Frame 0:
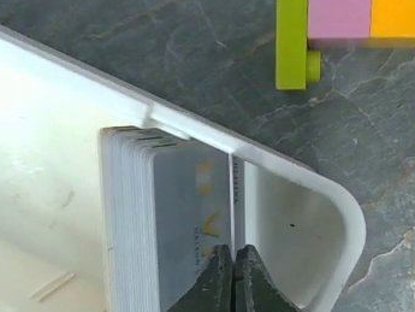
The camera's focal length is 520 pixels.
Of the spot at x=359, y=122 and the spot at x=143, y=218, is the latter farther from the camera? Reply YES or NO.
NO.
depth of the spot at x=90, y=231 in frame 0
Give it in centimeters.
21.7
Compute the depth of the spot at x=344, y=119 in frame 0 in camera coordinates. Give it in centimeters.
19.6
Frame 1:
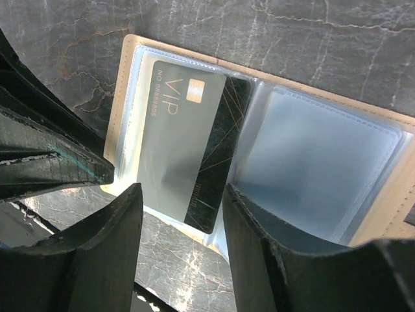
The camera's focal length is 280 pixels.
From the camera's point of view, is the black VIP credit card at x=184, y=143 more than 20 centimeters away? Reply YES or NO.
NO.
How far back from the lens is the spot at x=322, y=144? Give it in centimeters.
12.8
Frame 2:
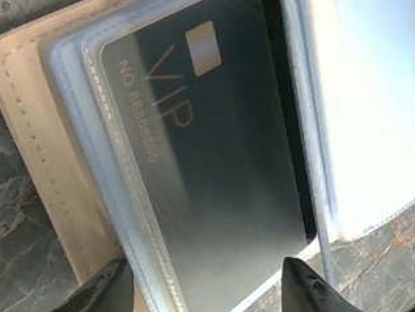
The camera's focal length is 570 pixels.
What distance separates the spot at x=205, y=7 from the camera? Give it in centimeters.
13.6
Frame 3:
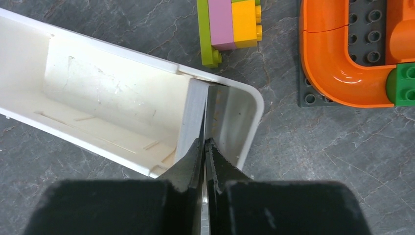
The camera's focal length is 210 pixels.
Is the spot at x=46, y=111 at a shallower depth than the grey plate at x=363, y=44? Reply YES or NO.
NO.
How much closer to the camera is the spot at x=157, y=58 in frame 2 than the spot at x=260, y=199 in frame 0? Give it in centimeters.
7.2
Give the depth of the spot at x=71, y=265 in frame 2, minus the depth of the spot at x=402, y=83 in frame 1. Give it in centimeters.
2.7
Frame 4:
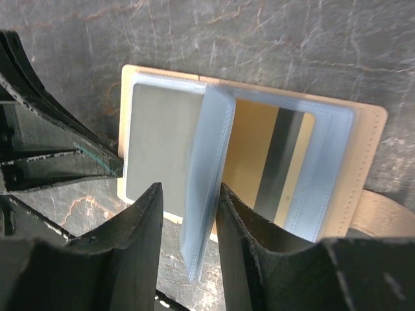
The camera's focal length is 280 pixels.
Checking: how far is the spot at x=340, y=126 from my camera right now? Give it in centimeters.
14.1
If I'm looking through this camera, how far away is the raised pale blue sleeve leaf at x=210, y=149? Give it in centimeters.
15.3
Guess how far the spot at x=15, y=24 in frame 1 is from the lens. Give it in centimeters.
20.9
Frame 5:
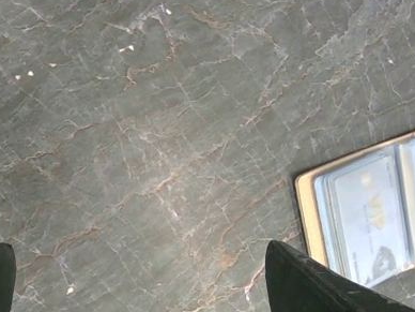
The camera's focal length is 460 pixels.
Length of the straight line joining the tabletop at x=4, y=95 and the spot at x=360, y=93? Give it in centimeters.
23.8
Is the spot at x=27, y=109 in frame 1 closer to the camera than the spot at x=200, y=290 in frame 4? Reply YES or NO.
YES.
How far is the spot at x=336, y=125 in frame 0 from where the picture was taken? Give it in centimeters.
19.7
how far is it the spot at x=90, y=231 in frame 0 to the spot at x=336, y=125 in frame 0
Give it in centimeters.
10.8
